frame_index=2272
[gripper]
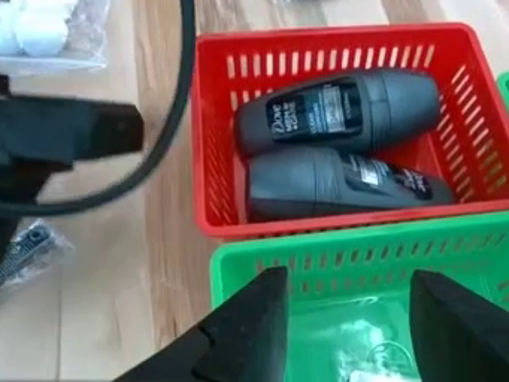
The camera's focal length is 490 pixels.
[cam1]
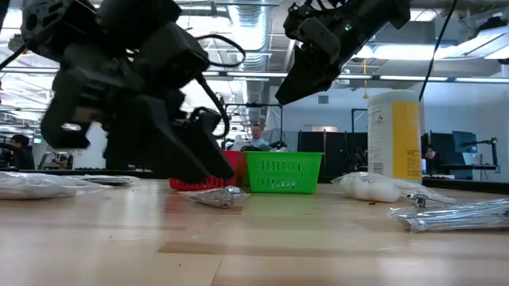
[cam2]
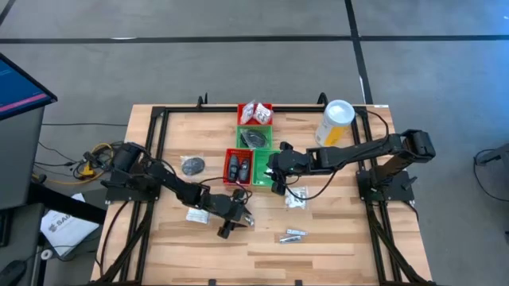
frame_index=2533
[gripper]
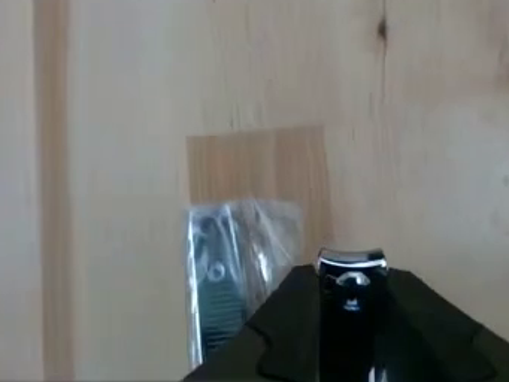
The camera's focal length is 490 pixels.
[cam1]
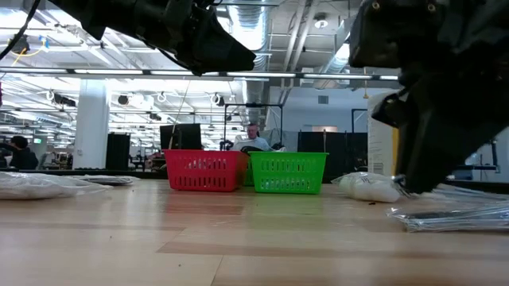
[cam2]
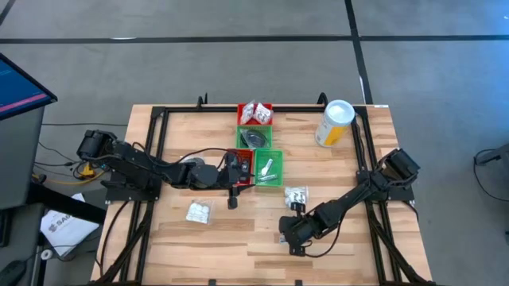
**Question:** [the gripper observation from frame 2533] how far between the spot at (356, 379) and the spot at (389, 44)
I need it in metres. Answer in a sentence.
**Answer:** The vector from the spot at (356, 379) to the spot at (389, 44) has a length of 0.086 metres.

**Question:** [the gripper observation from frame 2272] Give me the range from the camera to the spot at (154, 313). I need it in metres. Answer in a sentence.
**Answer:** From the lens, the spot at (154, 313) is about 0.243 metres away.

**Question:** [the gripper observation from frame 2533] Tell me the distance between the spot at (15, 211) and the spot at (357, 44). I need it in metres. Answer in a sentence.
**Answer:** As the crow flies, the spot at (15, 211) to the spot at (357, 44) is 0.105 metres.

